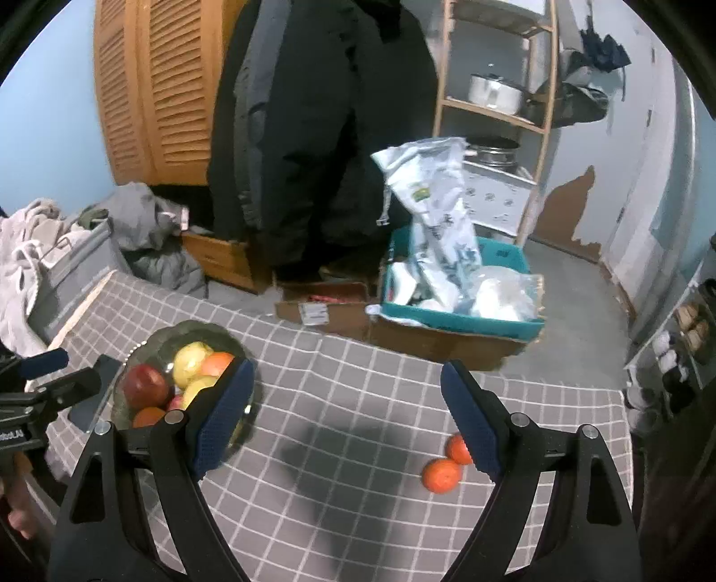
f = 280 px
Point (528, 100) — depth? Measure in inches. 21.1 in
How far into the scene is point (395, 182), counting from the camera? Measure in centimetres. 45.6 cm
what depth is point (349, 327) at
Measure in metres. 0.805 m
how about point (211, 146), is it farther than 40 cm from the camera yes
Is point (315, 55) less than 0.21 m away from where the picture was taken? no
